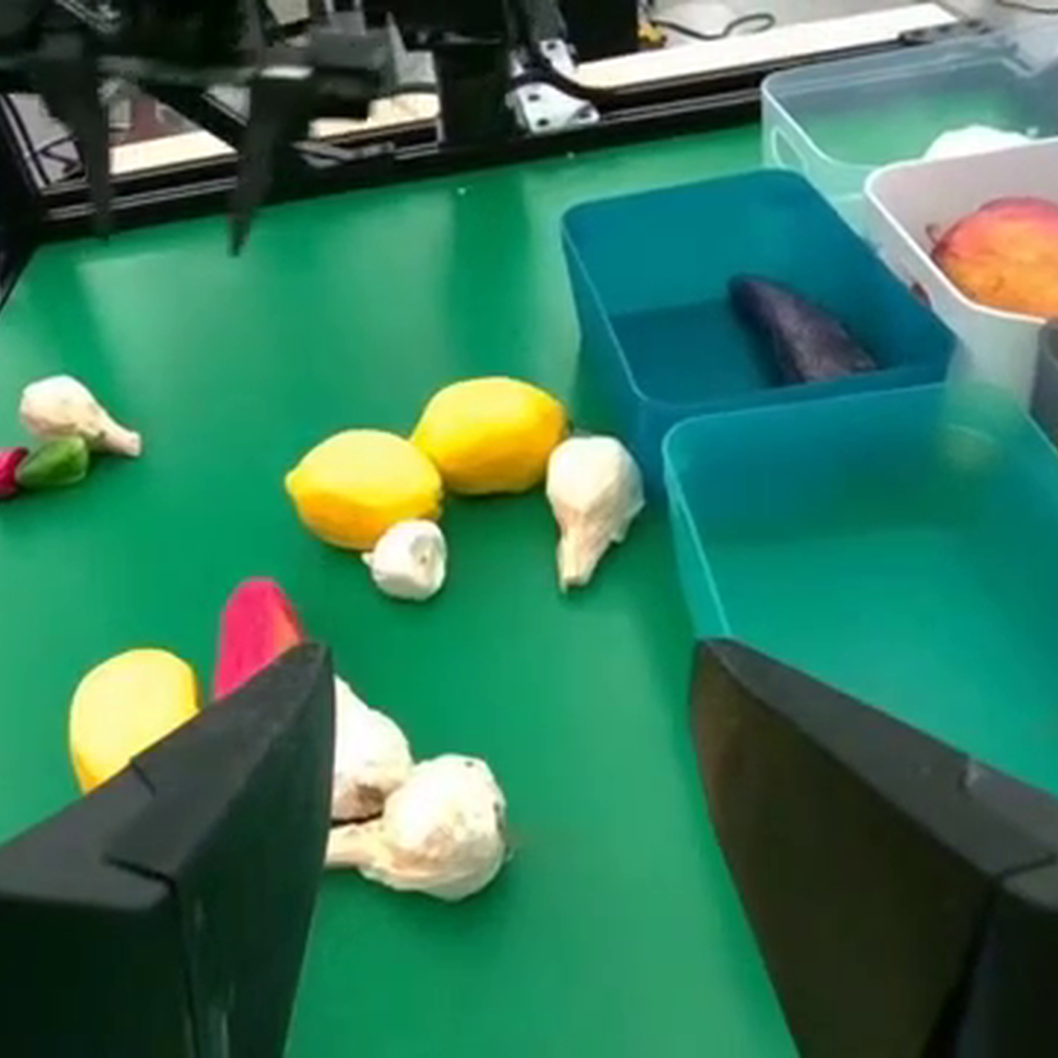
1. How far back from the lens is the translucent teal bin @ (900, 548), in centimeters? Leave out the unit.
37.9
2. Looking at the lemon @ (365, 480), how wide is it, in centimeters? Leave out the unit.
6.0
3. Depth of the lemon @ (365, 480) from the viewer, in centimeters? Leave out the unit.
40.7
